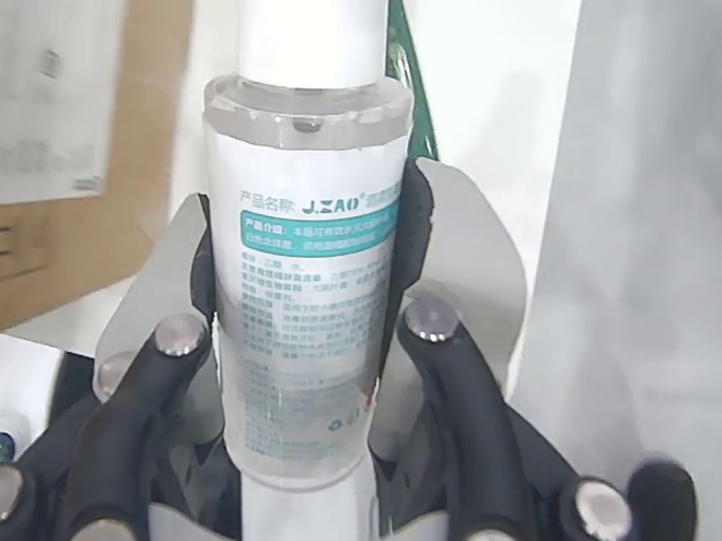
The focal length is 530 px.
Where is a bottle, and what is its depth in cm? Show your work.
Position in the image: (307, 132)
Edge pixels: (205, 125), (410, 125)
Apparent size = 410 - 205 = 205 px
Physical size ≈ 3.8 cm
Depth = focal length · physical size / apparent size = 530 · 3.8 / 205 = 9.8 cm
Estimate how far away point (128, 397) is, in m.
0.077
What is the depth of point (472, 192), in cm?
10.6
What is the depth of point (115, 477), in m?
0.066
